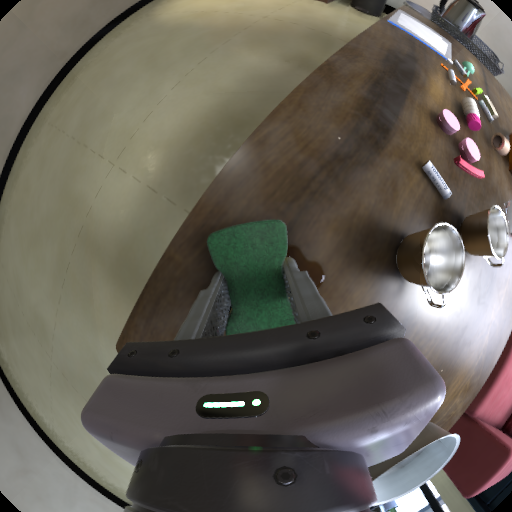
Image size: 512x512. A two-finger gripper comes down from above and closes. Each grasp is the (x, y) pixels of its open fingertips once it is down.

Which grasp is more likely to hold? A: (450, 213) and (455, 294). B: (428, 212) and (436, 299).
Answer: B

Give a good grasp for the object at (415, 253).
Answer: [[423, 215], [423, 301]]

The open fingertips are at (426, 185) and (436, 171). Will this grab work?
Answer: Yes

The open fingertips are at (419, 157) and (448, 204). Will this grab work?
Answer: Yes

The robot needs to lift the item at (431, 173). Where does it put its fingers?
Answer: [[414, 155], [451, 206]]

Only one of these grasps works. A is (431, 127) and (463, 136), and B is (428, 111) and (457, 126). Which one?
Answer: B

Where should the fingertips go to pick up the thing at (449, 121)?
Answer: [[427, 118], [460, 130]]

